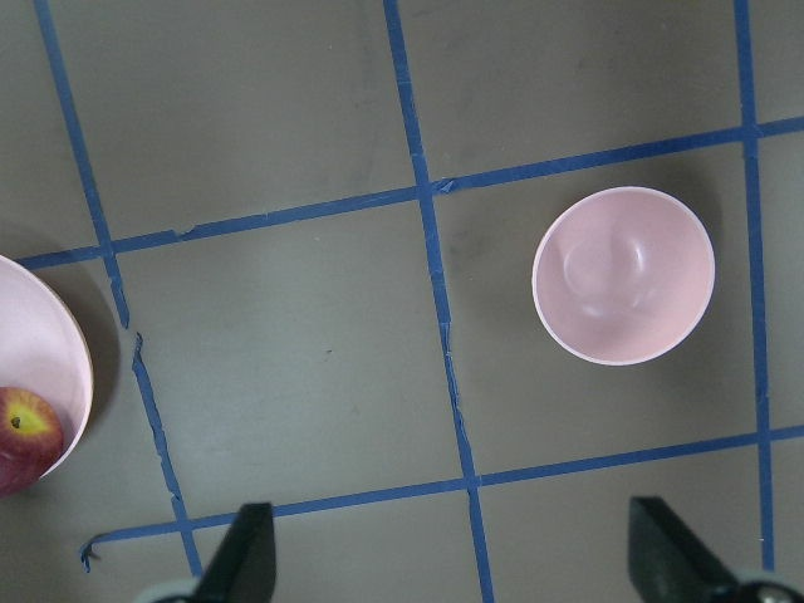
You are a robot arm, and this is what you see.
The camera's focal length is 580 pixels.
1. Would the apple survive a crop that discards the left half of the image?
No
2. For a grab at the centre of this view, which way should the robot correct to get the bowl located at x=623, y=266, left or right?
Right
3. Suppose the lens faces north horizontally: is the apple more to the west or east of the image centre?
West
